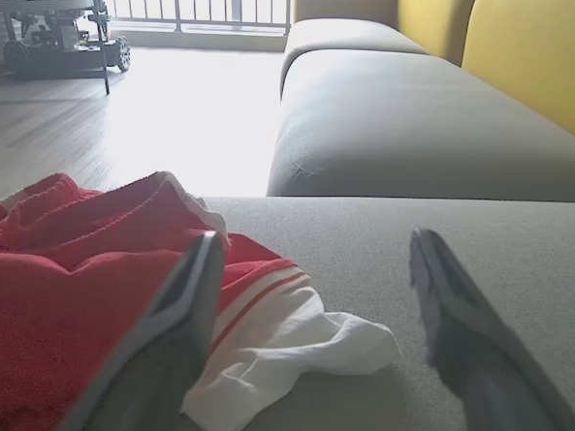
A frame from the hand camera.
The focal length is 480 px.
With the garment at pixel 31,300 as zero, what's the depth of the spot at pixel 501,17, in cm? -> 96.0
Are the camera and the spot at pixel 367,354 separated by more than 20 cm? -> yes
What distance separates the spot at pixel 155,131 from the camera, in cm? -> 183.1
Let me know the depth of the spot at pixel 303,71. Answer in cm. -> 128.4
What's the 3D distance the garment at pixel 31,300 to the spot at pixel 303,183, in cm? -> 51.9
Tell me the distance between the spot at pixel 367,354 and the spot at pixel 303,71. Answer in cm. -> 110.5
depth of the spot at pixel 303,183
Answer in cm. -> 72.6
